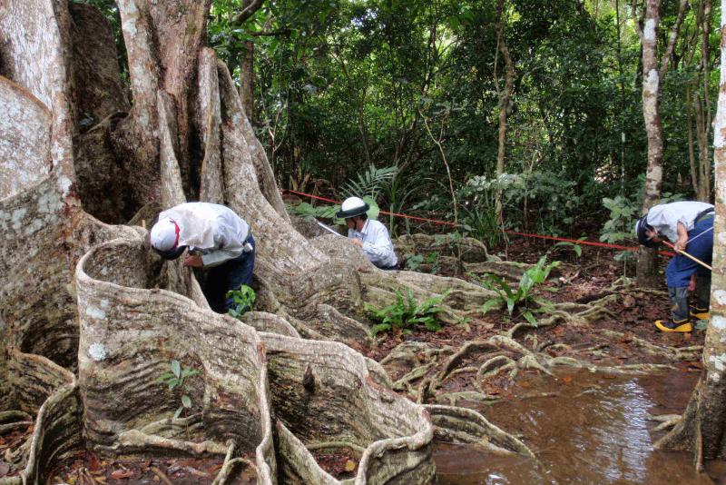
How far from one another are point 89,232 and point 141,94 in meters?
1.80

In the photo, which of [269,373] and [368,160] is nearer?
[269,373]

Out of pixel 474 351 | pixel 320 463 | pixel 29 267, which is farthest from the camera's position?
pixel 474 351

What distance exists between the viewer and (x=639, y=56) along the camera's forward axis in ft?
30.6

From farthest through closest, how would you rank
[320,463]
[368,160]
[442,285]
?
[368,160] → [442,285] → [320,463]

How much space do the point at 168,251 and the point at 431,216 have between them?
8.20m

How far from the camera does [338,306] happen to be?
17.3ft

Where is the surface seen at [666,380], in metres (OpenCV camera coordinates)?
(2.50, 1.13, 4.48)

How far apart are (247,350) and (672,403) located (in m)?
3.13

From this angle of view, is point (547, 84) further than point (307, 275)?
Yes

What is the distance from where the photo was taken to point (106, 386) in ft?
10.4

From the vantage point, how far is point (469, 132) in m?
10.7

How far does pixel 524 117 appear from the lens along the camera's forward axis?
406 inches

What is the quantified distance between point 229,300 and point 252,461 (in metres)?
2.19

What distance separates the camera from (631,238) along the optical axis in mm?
7418

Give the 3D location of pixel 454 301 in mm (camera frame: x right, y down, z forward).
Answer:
(1053, 676, 6285)

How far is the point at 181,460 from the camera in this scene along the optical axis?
3121 millimetres

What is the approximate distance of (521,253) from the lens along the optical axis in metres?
9.44

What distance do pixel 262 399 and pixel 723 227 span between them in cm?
271

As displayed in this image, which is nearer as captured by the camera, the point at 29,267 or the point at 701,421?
the point at 701,421

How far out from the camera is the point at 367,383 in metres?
2.86

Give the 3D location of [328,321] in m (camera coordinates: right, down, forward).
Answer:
(-0.32, 0.73, 5.07)

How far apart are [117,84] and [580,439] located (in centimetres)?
566
